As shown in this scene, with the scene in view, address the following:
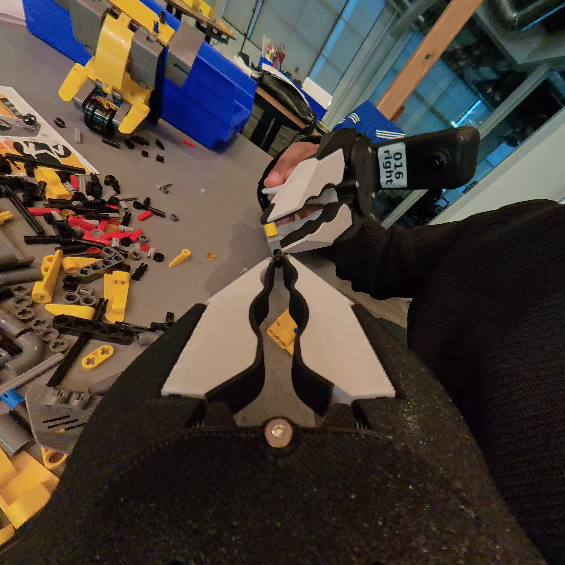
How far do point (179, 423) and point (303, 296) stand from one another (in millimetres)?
62

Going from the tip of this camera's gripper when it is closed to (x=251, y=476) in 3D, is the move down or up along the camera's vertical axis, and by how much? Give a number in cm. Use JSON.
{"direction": "down", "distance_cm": 5.2}

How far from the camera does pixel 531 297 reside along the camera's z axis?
21.9 cm

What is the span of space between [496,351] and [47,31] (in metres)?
0.65

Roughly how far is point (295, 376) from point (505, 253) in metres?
0.31

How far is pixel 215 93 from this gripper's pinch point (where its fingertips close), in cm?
33.5

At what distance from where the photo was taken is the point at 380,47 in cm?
450.9

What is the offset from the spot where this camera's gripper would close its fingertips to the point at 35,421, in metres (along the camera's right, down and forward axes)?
(-0.103, 0.072, -0.054)

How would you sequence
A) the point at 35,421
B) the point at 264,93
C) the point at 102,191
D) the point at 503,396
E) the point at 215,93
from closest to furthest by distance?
the point at 35,421, the point at 503,396, the point at 102,191, the point at 215,93, the point at 264,93

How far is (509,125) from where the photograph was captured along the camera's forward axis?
355.2 centimetres

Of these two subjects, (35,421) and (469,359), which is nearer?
(35,421)

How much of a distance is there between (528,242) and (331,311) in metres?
0.29

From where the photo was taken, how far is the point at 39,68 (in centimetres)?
28.0

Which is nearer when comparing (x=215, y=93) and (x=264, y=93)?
(x=215, y=93)

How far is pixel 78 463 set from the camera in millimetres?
51

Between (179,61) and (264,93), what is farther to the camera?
(264,93)

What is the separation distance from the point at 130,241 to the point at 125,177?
0.10 m

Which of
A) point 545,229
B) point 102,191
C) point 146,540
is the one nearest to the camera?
point 146,540

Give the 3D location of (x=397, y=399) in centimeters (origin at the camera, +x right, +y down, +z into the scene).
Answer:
(3.1, 3.1, 6.3)

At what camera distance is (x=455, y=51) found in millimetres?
3919

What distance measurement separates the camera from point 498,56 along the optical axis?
3330 mm

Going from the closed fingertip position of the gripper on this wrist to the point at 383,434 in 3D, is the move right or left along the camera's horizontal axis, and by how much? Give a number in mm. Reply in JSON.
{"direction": "right", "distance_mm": 24}

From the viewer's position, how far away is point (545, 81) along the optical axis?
9.451 feet

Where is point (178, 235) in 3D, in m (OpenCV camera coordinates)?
(-0.102, -0.046, 0.231)

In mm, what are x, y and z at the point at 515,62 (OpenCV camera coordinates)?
(2796, -2638, 2842)

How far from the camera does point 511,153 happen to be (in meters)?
2.27

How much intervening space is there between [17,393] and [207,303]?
0.10 metres
